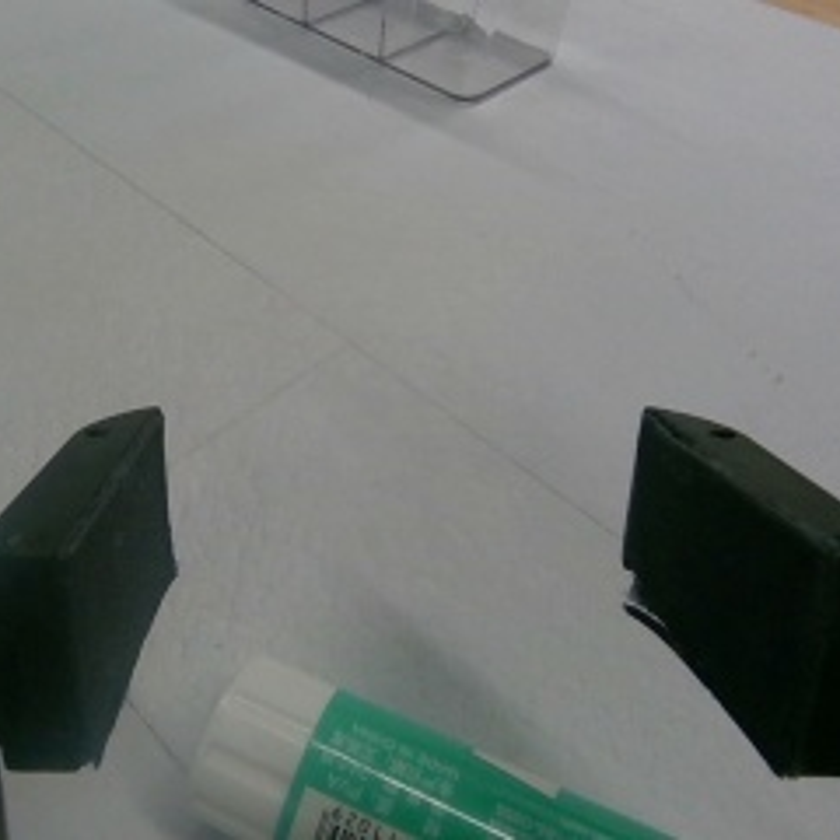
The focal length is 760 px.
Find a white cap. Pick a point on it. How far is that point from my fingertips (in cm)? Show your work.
Where the fingertips would meet: pixel (391, 463), depth ≈ 11.2 cm
White cap: pixel (257, 736), depth ≈ 10.8 cm
Forward = object depth - fingertip depth = 10.8 - 11.2 = -0.4 cm
Right of the fingertips ≈ -1.9 cm
Down from the fingertips ≈ 3.9 cm
Distance = sqrt(forward^2 + right^2 + down^2) = sqrt((-0.4)^2 + (-1.9)^2 + 3.9^2) = 4.4 cm
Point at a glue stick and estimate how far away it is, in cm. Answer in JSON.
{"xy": [320, 768], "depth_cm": 10.5}
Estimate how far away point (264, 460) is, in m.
0.17
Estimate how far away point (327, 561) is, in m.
0.16
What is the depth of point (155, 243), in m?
0.22
